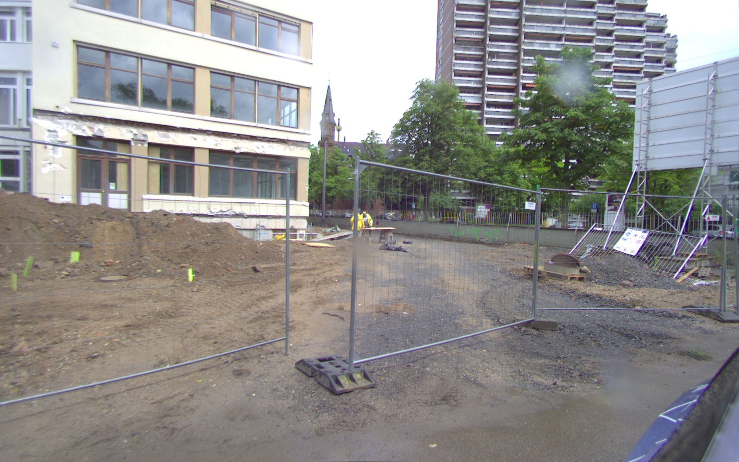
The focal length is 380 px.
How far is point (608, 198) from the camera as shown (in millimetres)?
35665

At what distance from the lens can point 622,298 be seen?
7.14 m

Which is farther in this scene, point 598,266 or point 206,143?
point 206,143

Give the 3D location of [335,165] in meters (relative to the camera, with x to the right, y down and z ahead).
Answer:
(-3.93, -7.81, 51.13)

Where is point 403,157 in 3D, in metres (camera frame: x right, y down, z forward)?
(3.21, -5.42, 31.28)

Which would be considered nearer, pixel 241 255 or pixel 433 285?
pixel 433 285

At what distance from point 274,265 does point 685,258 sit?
12461mm

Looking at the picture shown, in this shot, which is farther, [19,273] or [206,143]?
[206,143]

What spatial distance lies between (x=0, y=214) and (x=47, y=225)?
888mm

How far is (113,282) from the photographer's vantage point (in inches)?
289

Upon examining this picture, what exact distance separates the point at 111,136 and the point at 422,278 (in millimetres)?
17398

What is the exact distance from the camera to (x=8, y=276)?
7.41 metres

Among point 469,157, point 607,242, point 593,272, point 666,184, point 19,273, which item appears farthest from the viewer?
point 666,184

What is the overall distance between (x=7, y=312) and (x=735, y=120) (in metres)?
19.5

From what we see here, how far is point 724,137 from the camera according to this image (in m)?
13.1

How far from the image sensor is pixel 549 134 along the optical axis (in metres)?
21.2

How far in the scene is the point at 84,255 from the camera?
30.7 feet

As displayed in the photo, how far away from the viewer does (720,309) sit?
6.27 meters

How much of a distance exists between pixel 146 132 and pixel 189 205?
4016 millimetres

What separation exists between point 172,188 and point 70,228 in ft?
35.9

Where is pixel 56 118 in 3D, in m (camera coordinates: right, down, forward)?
(-14.20, -4.79, 17.63)

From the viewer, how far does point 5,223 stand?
902 centimetres

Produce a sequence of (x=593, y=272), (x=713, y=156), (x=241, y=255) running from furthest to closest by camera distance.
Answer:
1. (x=713, y=156)
2. (x=241, y=255)
3. (x=593, y=272)
